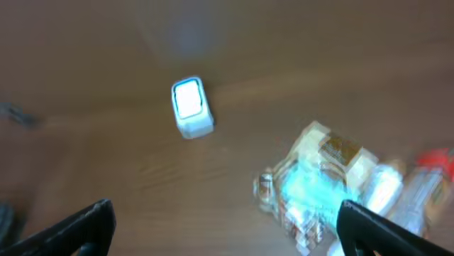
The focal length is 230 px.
1. What's the left-right separation from the fingertips to the teal label at (312, 186)?
right by 16.2 centimeters
2. Distance from the jaw tips to the teal label at (312, 186) along the approach axis?
approximately 27.3 centimeters
